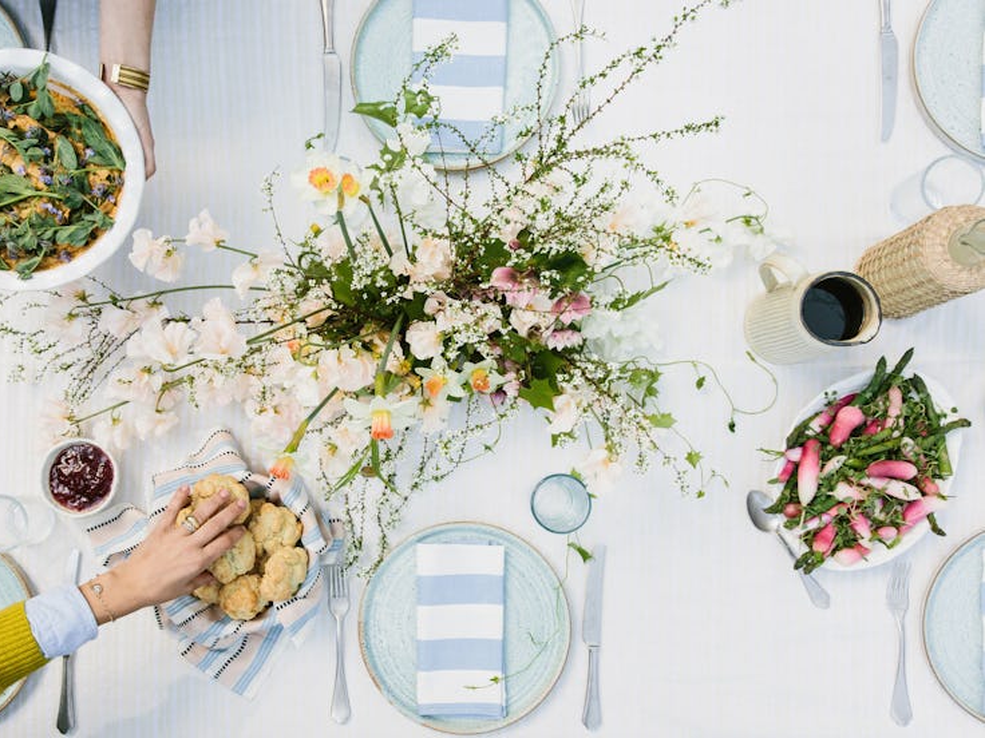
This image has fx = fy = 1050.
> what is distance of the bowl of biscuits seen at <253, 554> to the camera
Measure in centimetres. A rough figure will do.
About 128 centimetres from the camera.
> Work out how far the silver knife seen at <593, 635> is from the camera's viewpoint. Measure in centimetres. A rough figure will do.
135 centimetres from the camera.
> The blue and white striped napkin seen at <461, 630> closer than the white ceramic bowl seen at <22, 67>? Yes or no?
no
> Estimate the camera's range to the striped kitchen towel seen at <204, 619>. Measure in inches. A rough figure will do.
Approximately 51 inches.
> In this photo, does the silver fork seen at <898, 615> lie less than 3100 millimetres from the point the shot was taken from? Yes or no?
yes
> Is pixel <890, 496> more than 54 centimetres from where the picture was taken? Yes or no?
yes
